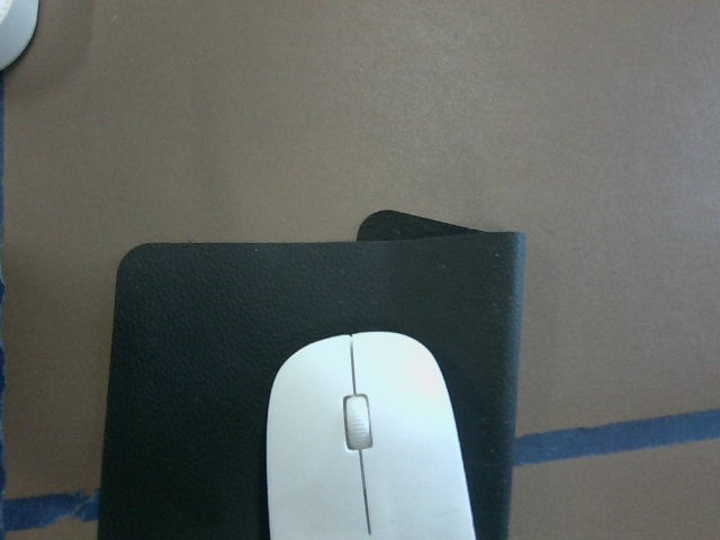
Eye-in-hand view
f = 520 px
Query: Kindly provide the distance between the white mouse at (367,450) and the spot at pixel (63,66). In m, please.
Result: About 0.180 m.
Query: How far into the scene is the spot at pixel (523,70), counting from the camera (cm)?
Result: About 20.7 cm.
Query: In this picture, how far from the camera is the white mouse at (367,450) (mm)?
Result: About 151 mm.
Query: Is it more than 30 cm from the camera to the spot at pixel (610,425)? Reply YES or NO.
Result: NO.
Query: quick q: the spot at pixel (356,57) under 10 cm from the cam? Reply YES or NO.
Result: NO.
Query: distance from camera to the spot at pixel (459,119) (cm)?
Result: About 20.2 cm.
